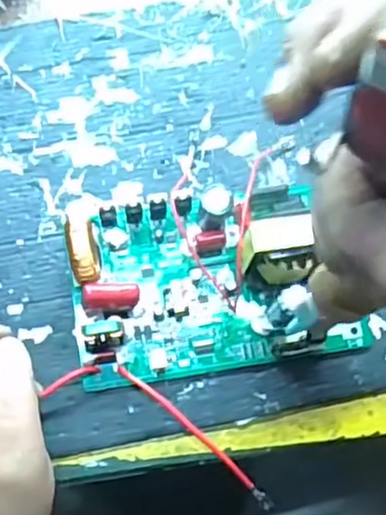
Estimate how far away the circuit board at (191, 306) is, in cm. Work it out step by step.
Edges: (88, 217), (371, 344)
Actual size ≈ 16.0 cm
Apparent size = sqrt((371 - 88)^2 + (344 - 217)^2) = 310 px
Focal length ≈ 660 px
Distance = focal length * actual size / apparent size = 660 * 16.0 / 310 = 34.1 cm
